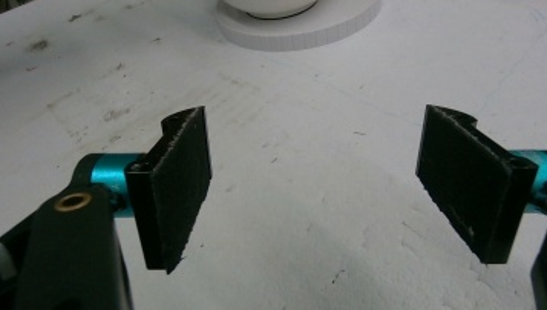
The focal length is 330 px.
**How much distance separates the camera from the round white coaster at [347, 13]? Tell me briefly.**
The camera is 28.4 cm from the round white coaster at [347, 13].

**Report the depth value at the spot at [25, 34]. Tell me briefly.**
That's 41.9 cm.

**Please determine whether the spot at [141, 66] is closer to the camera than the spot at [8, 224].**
no

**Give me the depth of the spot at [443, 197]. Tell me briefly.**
It's 9.7 cm away.

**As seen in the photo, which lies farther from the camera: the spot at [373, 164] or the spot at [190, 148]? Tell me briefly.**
The spot at [373, 164] is deeper.

